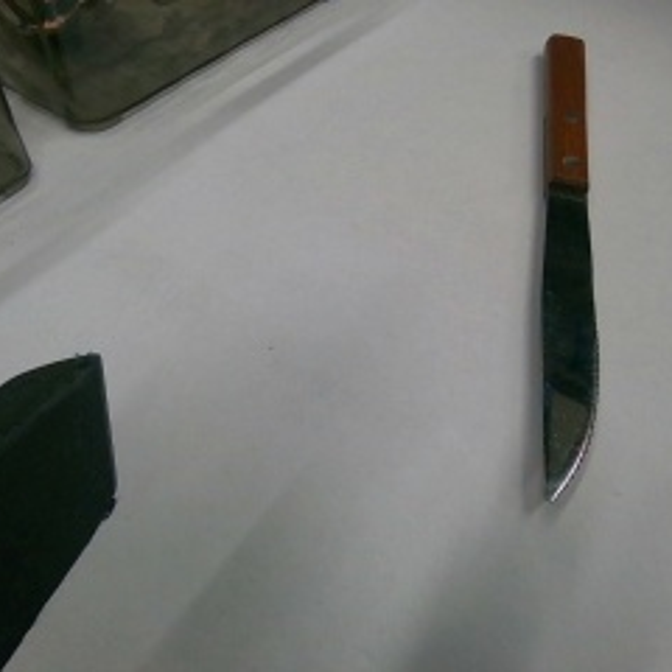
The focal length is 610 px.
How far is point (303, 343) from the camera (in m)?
0.15
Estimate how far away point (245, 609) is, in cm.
11.5
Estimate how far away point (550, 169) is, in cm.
19.6
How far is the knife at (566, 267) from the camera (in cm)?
17.8
